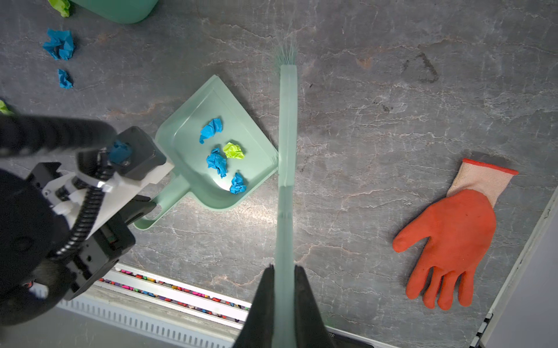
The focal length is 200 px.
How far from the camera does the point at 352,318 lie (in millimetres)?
338

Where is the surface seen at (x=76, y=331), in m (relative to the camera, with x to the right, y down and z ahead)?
(-0.414, 0.309, 0.393)

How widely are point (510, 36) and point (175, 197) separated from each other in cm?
47.8

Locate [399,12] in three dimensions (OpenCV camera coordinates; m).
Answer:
(0.150, -0.188, 0.252)

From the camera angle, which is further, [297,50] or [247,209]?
[247,209]

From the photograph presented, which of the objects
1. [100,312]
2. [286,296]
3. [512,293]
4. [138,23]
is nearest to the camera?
[286,296]

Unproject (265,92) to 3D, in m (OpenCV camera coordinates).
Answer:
(-0.025, -0.103, 0.282)

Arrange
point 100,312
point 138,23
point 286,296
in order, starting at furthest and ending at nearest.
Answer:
1. point 100,312
2. point 138,23
3. point 286,296

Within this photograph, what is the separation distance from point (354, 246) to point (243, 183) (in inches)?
7.87

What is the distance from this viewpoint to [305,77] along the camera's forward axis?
0.902 feet

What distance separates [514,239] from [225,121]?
46.3 cm

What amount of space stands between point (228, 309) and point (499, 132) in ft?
1.648

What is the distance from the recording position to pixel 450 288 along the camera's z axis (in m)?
0.294

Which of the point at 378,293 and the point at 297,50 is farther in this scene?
the point at 378,293

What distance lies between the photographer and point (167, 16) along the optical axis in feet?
0.902

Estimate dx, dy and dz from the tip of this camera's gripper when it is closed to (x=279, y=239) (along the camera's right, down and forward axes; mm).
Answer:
(0, -19, -3)

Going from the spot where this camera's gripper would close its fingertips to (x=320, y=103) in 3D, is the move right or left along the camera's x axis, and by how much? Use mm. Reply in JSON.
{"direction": "right", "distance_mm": 56}

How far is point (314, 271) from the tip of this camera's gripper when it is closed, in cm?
26.5

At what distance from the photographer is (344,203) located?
30.3cm

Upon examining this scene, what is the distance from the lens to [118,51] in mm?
289

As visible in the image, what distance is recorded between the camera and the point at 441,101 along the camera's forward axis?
0.267 meters

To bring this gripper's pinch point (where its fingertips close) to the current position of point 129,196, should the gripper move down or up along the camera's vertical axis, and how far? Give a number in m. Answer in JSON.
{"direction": "up", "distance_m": 0.028}

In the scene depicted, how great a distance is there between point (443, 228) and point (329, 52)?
28.1 centimetres

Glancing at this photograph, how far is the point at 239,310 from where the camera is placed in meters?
0.359

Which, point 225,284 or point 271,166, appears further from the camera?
point 225,284

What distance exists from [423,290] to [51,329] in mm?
712

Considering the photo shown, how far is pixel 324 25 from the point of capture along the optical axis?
0.858ft
